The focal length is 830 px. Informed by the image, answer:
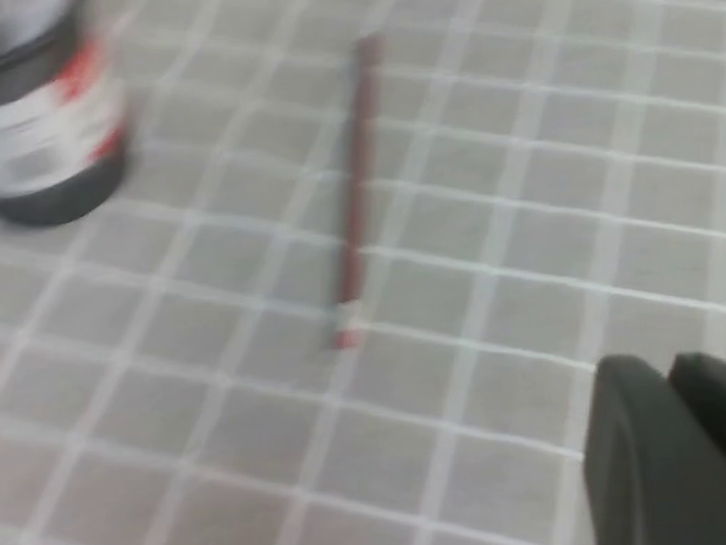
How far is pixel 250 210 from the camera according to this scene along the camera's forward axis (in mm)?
399

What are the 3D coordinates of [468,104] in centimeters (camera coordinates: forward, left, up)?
(43.0, -5.4, 8.6)

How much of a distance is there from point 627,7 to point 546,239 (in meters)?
0.167

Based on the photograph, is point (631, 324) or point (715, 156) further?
point (715, 156)

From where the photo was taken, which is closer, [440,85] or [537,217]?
[537,217]

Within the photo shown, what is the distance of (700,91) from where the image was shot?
425 mm

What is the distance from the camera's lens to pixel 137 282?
1.241 feet

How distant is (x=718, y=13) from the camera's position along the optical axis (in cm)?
45.7

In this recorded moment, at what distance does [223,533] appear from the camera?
30.8 cm

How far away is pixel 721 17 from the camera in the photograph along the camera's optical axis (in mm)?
455

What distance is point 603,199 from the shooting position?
1.281ft

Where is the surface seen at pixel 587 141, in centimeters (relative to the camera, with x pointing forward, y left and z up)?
(41.1, -10.9, 6.4)

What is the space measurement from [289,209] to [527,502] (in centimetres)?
17.3

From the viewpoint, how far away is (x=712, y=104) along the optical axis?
1.379 ft

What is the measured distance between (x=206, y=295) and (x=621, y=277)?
181 millimetres

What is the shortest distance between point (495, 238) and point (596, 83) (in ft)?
0.371

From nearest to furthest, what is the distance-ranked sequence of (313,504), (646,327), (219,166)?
(313,504) < (646,327) < (219,166)
